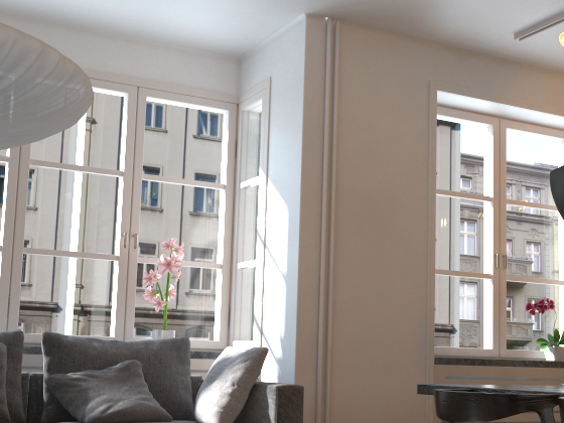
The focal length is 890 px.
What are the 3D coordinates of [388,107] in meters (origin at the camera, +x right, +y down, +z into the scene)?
(0.65, -0.64, 5.45)

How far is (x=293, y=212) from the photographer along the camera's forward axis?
16.9 feet

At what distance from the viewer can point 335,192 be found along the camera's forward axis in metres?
5.17

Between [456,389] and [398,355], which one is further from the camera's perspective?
[398,355]

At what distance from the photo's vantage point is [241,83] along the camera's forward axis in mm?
6070

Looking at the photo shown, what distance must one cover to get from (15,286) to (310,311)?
1.73 meters

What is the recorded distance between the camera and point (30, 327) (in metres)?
56.0

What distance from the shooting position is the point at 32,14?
548 centimetres

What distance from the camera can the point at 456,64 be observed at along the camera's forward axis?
226 inches

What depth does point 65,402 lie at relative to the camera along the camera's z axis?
14.5 ft

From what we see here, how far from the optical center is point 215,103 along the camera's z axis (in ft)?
19.6

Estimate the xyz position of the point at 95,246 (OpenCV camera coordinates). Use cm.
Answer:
(-1142, 215, 5513)

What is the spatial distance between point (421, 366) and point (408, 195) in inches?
40.8

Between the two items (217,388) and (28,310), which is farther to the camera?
(28,310)

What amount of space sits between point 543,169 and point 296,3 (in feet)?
194

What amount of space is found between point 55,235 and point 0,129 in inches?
2206

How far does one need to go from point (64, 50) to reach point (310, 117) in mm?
1611

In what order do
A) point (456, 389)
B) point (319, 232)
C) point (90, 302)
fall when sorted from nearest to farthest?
point (456, 389) < point (319, 232) < point (90, 302)

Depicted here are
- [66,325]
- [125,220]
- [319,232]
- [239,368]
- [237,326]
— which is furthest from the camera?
[66,325]

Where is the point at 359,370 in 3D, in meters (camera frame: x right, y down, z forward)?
(0.45, 0.92, 5.11)

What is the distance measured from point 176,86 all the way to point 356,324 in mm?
1985

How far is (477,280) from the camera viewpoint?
193 ft

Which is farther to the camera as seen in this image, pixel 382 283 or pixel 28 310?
pixel 28 310
